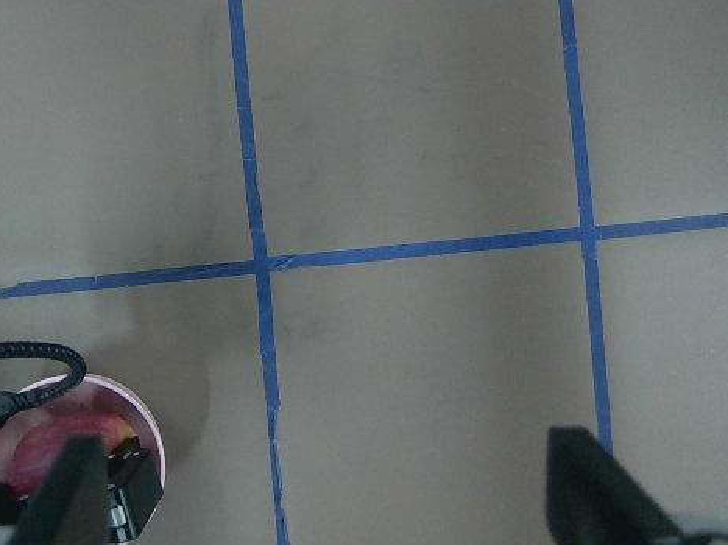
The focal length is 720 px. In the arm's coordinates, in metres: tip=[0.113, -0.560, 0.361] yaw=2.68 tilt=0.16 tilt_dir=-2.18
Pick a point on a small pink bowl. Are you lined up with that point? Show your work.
Small pink bowl: pixel (97, 391)
Going straight down, the gripper lands at: (279, 295)
Offset right in the image ≈ -0.124 m
Offset up in the image ≈ -0.060 m
Image right, in the arm's axes = (cos(yaw), sin(yaw)) = (cos(2.68), sin(2.68)) = (-0.895, 0.445)
Image up, in the arm's axes = (-sin(yaw), cos(yaw)) = (-0.445, -0.895)
Move = offset right * image right + offset up * image up = -0.124 * (-0.895, 0.445) + (-0.060) * (-0.445, -0.895) = (0.138, -0.001) m
New position = tip + move = (0.113, -0.560) + (0.138, -0.001) = (0.251, -0.561) m
Distance to move = sqrt(0.138^2 + (-0.001)^2) = 0.138 m
Lined up (within 0.02 m)? 0.138 >= 0.02, so no
